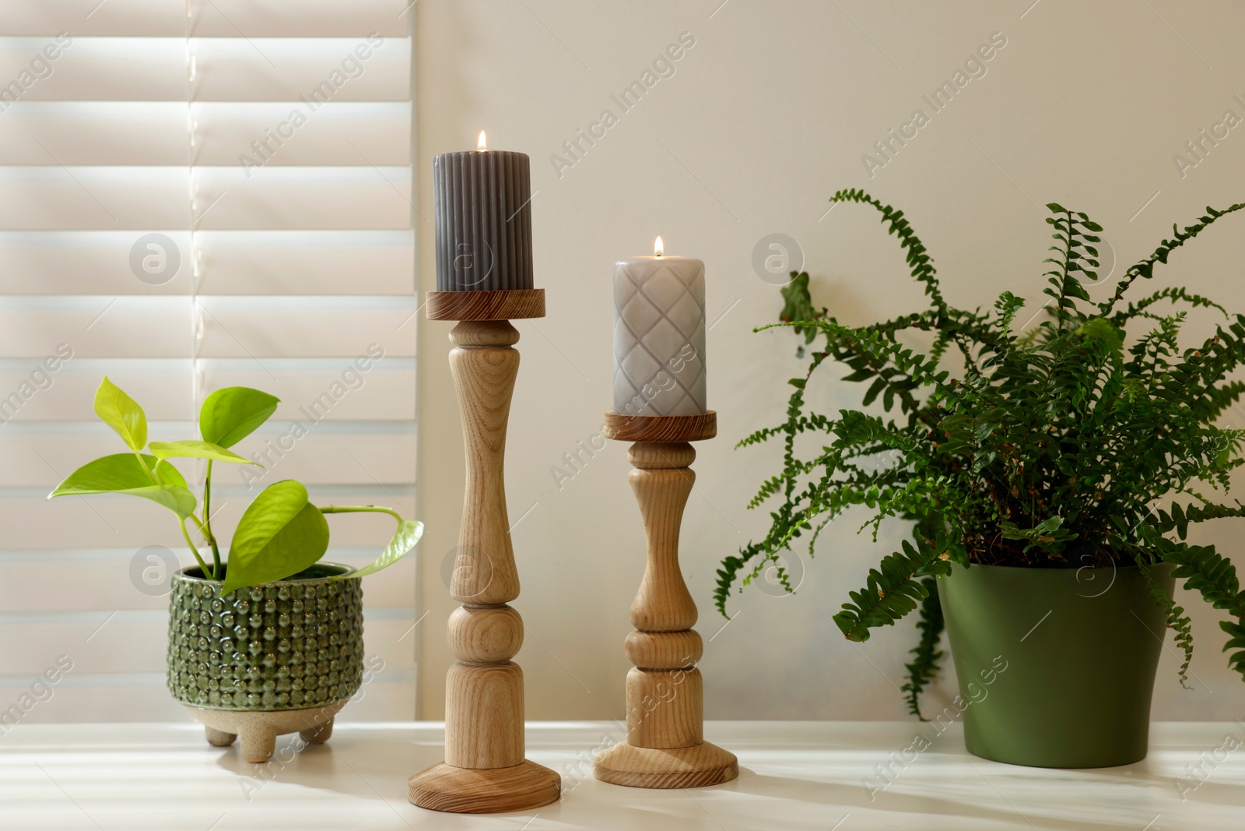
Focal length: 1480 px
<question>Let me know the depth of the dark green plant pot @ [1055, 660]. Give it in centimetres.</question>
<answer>It's 110.5 cm away.</answer>
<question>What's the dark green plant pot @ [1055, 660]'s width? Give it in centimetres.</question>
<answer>The dark green plant pot @ [1055, 660]: about 15.9 cm.</answer>
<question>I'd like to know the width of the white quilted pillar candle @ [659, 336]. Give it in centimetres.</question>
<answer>Close to 6.5 cm.</answer>
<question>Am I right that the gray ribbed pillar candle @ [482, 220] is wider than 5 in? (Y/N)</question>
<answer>N</answer>
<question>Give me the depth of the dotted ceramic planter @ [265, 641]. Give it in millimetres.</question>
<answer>Looks like 1119 mm.</answer>
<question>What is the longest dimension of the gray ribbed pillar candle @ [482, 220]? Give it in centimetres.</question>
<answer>Estimated 9.6 cm.</answer>
